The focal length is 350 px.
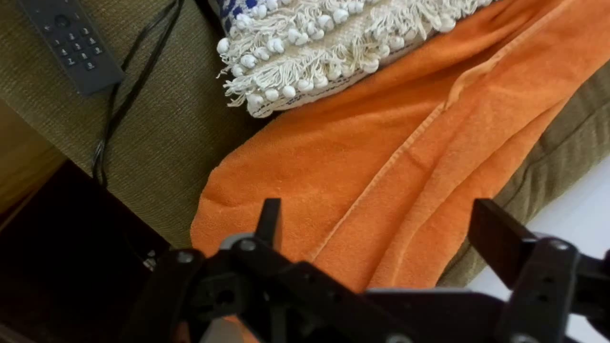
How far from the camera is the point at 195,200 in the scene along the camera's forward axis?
44.5 cm

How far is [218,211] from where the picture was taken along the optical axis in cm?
40.7

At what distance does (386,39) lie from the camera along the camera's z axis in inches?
13.93

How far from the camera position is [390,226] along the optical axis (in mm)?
383

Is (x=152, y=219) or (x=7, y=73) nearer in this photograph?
(x=7, y=73)

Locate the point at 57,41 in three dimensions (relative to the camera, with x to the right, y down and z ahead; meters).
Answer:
(-0.233, -0.123, 0.327)

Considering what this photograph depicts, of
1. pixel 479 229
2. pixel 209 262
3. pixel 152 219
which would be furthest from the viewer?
pixel 152 219

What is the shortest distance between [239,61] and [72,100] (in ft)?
0.60

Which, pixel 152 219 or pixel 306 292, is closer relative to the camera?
pixel 306 292

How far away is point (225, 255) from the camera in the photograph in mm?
115

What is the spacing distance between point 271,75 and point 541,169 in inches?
13.74

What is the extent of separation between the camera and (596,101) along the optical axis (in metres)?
0.44

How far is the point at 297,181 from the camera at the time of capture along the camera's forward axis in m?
0.41

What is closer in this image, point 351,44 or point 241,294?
point 241,294

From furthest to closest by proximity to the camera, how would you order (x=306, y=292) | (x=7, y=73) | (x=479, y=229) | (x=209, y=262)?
(x=7, y=73), (x=479, y=229), (x=209, y=262), (x=306, y=292)

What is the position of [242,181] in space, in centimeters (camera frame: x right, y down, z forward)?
(-7.6, 1.0, 40.9)

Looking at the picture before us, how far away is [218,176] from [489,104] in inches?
12.33

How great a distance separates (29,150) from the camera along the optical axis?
983mm

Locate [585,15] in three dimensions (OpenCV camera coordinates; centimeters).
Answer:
(29.1, -16.6, 36.7)

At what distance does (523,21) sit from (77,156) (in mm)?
525

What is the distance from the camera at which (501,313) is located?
79mm

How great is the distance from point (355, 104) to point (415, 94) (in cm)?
7.0

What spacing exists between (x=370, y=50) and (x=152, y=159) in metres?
0.28
